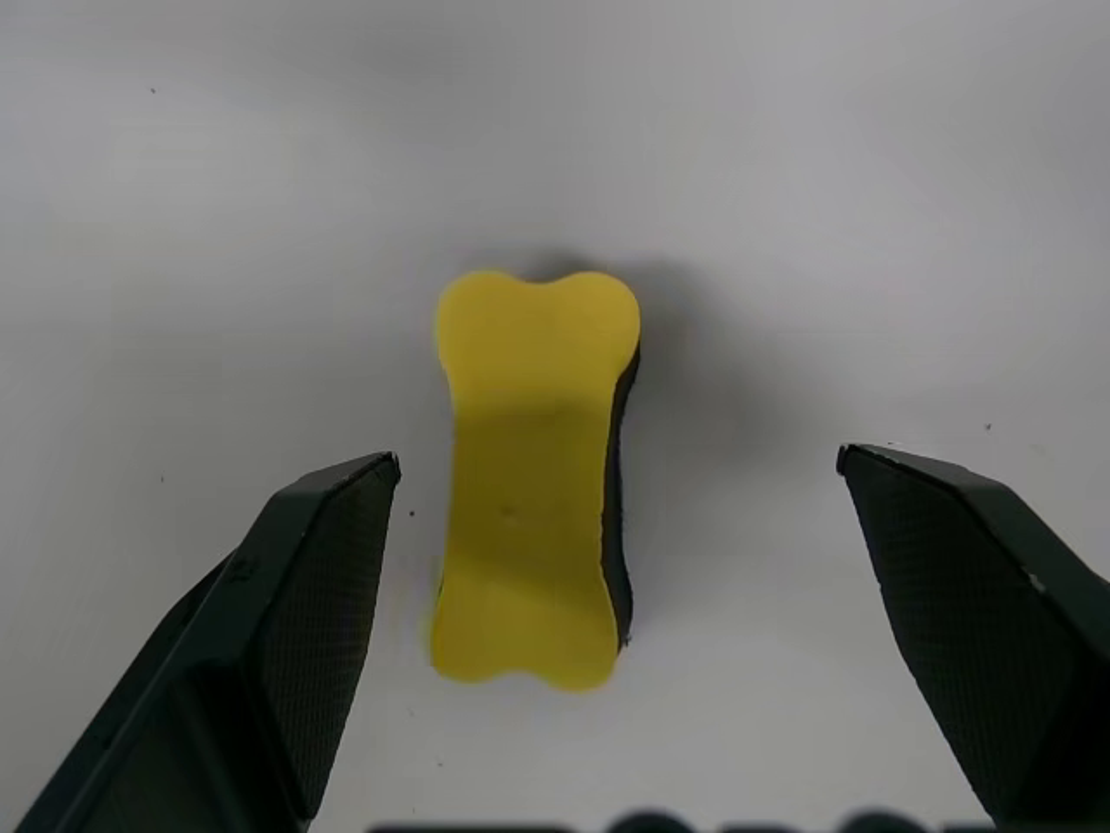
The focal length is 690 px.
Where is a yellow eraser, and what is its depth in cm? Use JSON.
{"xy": [538, 356], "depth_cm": 11.6}
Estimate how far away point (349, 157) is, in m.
0.142
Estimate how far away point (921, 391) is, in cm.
13.5
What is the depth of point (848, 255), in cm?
13.7
